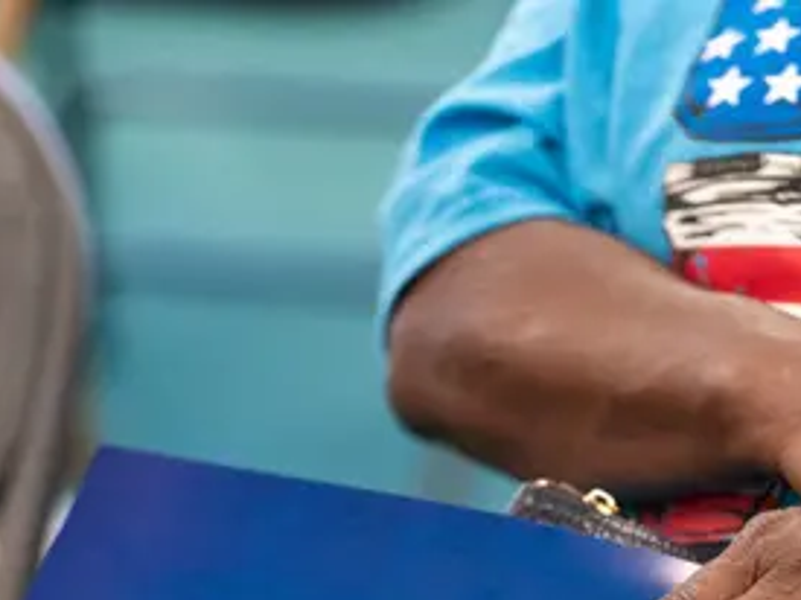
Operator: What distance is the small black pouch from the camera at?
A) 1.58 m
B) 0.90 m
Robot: A
